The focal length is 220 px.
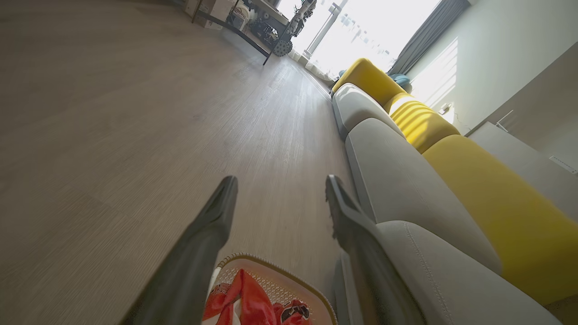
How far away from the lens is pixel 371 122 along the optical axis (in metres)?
1.728

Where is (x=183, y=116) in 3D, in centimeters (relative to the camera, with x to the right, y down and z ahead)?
(-43.9, -16.7, 93.7)

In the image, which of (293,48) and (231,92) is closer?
(231,92)

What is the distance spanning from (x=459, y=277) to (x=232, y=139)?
92.1 cm

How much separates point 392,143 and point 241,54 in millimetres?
1638

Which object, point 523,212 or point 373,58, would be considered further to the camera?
point 373,58

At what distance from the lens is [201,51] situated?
1.594 m

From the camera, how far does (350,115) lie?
2.028 metres

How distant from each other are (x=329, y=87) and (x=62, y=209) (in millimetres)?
3836

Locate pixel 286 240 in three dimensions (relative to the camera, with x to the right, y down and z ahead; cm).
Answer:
(-0.1, 29.7, 77.5)

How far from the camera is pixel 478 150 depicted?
5.053 feet

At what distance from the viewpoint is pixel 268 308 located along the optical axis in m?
0.439

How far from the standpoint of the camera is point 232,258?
17.79 inches

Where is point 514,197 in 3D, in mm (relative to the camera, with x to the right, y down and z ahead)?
(1235, 228, 1145)

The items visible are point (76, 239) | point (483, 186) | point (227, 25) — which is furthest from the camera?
point (227, 25)

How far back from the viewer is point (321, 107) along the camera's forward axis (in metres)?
2.504

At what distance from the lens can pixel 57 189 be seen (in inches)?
18.97

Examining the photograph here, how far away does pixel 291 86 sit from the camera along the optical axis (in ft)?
7.743

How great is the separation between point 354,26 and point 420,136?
100.61 inches

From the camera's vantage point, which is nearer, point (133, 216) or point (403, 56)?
point (133, 216)

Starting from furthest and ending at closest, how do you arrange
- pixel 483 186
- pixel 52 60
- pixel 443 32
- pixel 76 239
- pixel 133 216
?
1. pixel 443 32
2. pixel 483 186
3. pixel 52 60
4. pixel 133 216
5. pixel 76 239

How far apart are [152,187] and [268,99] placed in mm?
1223

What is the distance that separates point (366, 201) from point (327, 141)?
2.306 feet
